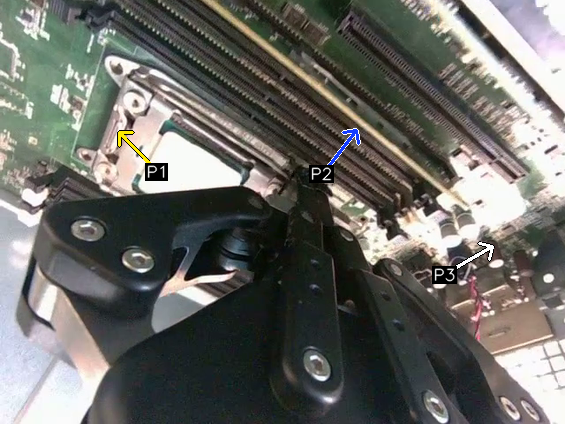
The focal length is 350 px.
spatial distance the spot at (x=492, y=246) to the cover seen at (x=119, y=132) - 17.8 cm
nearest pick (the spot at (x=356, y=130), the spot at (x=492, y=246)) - the spot at (x=356, y=130)
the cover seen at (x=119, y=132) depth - 15.2 cm
